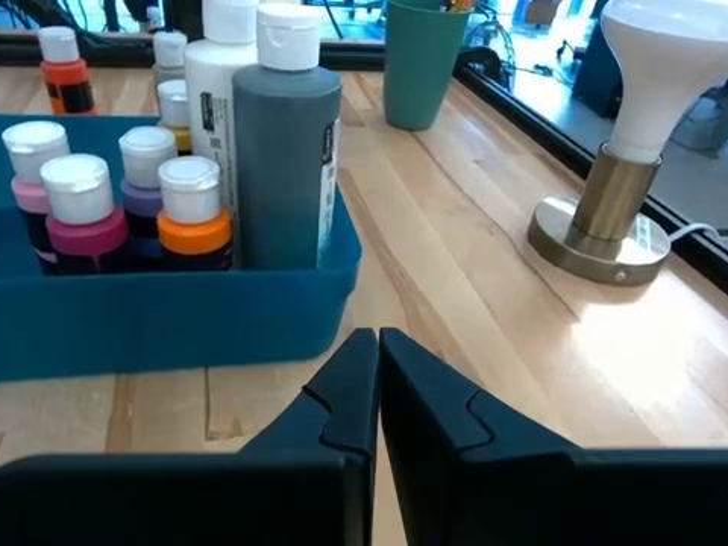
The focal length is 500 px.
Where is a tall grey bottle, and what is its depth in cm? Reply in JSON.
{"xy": [287, 96], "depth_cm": 20.2}
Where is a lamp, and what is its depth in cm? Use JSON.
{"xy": [684, 43], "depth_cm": 25.6}
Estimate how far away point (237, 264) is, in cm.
26.4
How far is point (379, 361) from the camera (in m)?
0.09
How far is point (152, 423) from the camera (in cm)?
23.1
